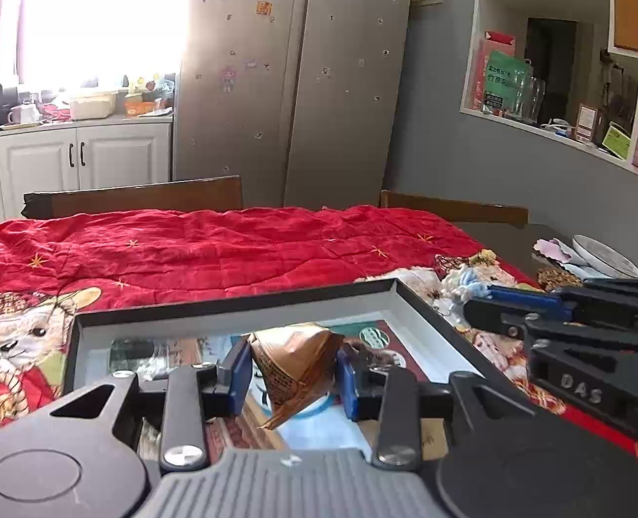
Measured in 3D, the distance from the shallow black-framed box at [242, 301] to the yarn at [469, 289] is 19.3 centimeters.
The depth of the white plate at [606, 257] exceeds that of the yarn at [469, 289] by 46.6 centimeters.
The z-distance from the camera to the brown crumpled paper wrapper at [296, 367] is 13.2 centimeters.
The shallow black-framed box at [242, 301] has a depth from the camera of 31.7 centimeters.
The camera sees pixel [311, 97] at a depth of 133.6 centimeters.
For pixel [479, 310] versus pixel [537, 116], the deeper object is pixel [537, 116].
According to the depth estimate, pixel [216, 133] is 126.5 centimeters from the camera.
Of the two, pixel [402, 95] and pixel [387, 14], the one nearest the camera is pixel [387, 14].
